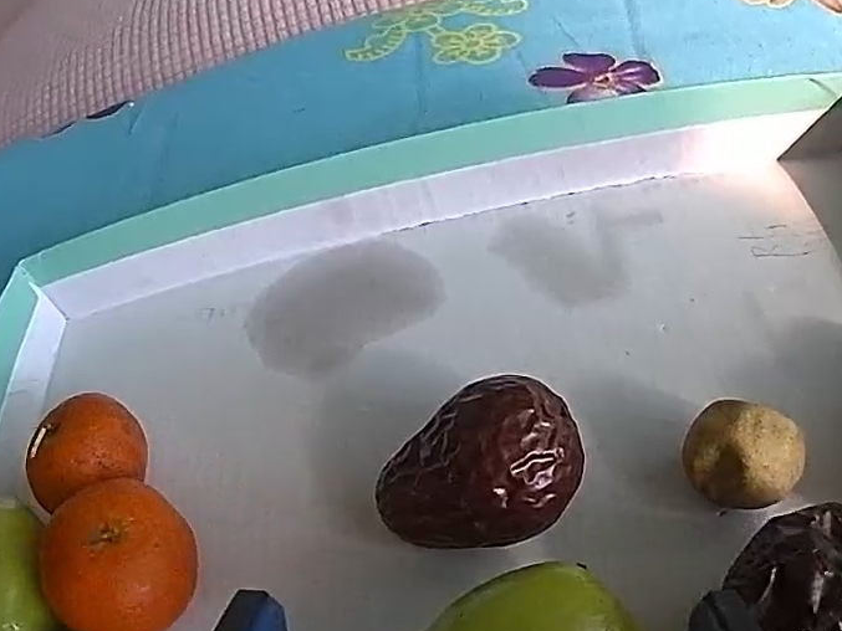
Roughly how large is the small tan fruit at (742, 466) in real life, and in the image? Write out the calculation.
Physical span ~ 2.2 cm
Edge pixels: (740, 507), (746, 401)
Span in pixels = sqrt((746 - 740)**2 + (507 - 401)**2) = 106 px
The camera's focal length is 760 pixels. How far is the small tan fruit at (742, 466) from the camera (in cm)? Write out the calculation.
Distance = focal length * physical span / span in pixels = 760 * 2.2 / 106 = 15.8 cm
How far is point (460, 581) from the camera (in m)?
0.169
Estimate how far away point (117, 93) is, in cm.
37.5
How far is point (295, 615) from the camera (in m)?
0.171
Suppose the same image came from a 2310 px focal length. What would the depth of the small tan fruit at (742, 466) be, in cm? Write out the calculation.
Distance = focal length * physical span / span in pixels = 2310 * 2.2 / 106 = 47.9 cm
